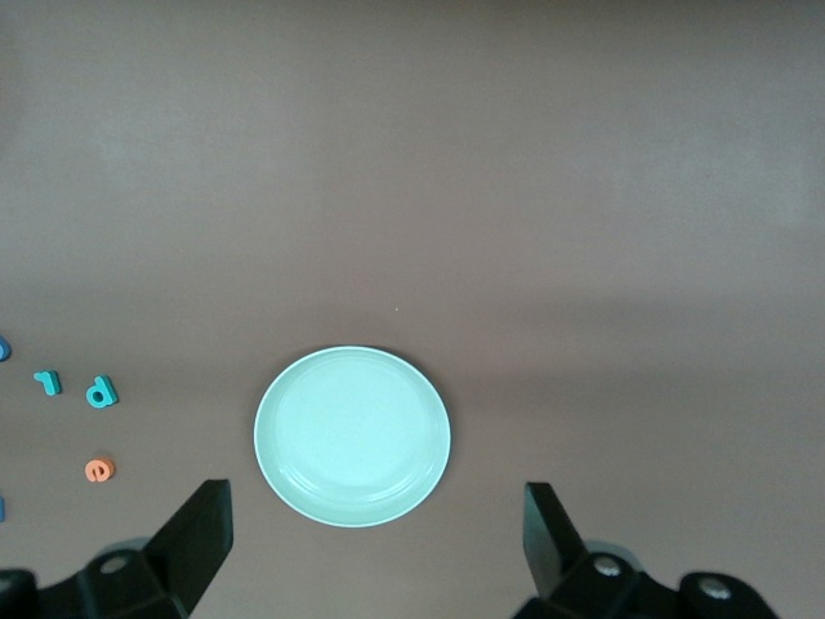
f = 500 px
(1) Which side edge, left or right, would the teal letter at pixel (101, 393) leave the frame through if it took the shortest horizontal path out?
A) left B) right
Solution: A
(2) Pushing it toward the image centre, which direction does the teal letter at pixel (101, 393) go: right or left?
A) left B) right
Solution: B
